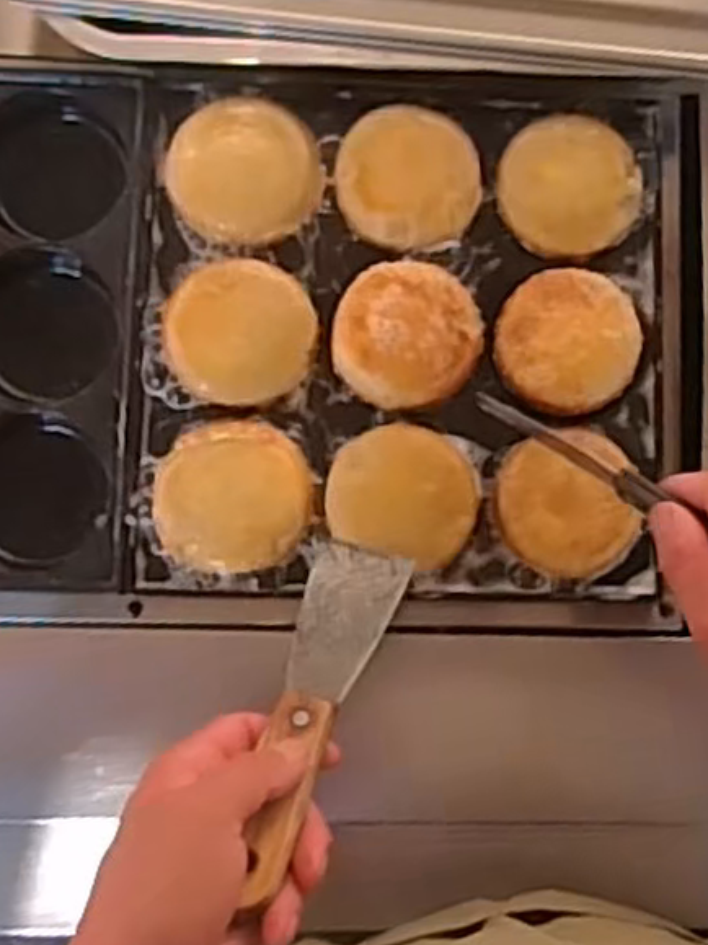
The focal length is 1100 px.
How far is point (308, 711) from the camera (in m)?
0.48
